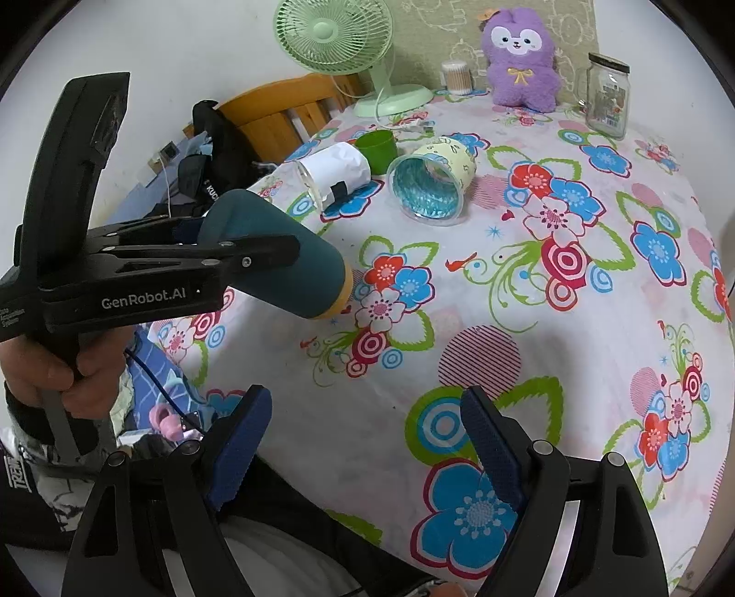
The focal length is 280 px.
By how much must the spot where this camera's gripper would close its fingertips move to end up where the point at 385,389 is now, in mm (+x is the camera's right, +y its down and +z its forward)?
(13, 17, 70)

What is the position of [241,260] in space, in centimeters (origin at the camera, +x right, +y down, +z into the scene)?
(-5.8, -2.5, 12.2)

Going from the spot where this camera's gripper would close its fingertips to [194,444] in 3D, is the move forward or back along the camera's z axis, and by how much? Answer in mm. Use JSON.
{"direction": "back", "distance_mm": 58}

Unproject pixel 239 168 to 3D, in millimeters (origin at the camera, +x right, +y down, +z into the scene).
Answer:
(-460, -533, 863)

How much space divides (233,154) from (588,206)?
1040mm

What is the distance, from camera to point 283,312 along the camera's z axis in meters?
0.27

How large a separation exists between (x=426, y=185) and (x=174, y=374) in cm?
84.4

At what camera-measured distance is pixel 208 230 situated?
13.9 centimetres

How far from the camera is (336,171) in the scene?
0.930 ft

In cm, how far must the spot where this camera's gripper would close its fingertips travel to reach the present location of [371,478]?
8.4

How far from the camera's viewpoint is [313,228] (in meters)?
0.32

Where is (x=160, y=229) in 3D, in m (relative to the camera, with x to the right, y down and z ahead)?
(-0.133, -0.055, 0.142)

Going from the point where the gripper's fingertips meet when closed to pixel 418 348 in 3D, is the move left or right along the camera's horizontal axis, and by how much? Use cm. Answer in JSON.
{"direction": "right", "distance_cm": 3.8}

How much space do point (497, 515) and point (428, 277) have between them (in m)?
0.19

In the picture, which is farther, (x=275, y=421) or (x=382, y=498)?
(x=275, y=421)

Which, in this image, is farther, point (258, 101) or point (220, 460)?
point (258, 101)

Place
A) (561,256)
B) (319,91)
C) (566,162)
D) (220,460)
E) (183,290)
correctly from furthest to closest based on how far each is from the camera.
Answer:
(319,91)
(566,162)
(561,256)
(183,290)
(220,460)

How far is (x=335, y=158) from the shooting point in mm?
282

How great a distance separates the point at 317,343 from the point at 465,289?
0.13 meters

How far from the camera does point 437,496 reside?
5.89 inches

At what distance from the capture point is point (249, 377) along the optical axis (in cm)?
24.2

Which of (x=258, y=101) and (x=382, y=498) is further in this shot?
(x=258, y=101)

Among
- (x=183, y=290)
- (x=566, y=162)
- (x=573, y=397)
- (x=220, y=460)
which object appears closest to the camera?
(x=220, y=460)

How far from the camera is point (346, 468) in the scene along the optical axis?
0.583 ft

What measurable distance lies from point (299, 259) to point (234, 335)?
0.514 ft

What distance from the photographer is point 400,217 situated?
282 millimetres

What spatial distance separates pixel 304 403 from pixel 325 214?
224mm
